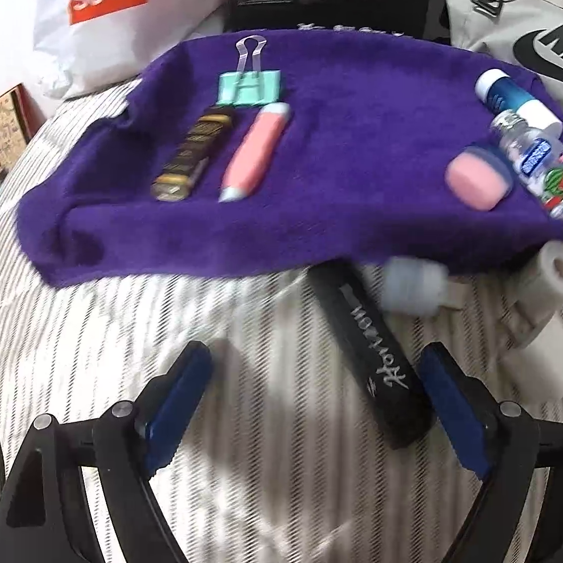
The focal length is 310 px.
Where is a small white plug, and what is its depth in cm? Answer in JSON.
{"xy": [412, 286], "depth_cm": 11.7}
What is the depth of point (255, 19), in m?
0.245
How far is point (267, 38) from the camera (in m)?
0.208
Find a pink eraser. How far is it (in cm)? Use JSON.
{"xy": [478, 178], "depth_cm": 14.0}
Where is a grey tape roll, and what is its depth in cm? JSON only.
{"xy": [556, 276], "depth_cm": 10.3}
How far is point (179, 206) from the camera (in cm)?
10.7
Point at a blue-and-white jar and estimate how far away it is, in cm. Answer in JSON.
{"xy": [510, 97], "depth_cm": 17.5}
